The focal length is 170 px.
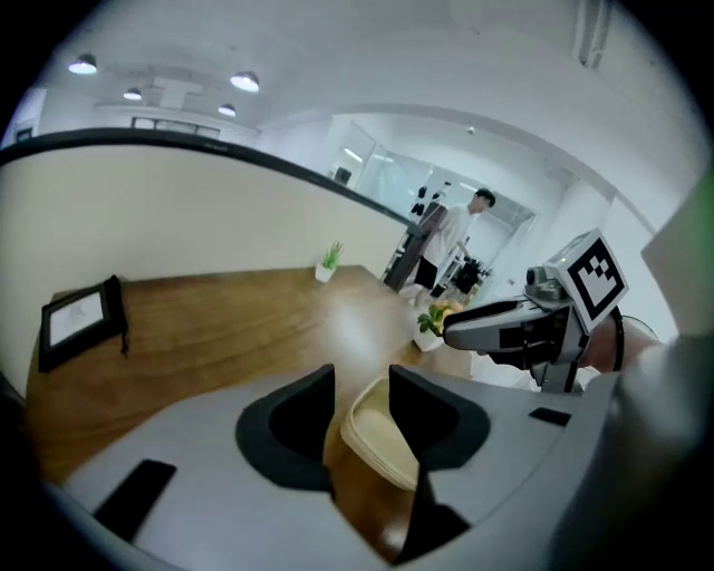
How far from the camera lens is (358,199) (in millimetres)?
538

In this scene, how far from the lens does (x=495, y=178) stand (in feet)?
7.071

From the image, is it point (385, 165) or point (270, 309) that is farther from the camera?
point (385, 165)

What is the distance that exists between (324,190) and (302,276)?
0.255 meters

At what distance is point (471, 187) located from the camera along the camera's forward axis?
2510mm

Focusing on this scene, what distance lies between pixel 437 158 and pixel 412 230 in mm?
2850

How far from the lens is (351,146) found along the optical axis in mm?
2914

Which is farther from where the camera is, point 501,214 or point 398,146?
point 501,214

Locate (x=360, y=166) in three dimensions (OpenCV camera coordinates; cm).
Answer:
(2.5, -261.2, 331.9)

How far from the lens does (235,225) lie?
31.3 centimetres

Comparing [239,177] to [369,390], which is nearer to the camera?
[369,390]

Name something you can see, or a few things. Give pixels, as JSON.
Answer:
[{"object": "container", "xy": [374, 441]}]

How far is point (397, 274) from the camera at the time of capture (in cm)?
148.3

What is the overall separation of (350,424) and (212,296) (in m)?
0.343

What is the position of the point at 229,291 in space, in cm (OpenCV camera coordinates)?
(-28.3, 1.8, 31.2)

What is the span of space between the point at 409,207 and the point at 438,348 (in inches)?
132.62

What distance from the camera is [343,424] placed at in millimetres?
192

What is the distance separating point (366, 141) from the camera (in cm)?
296.7
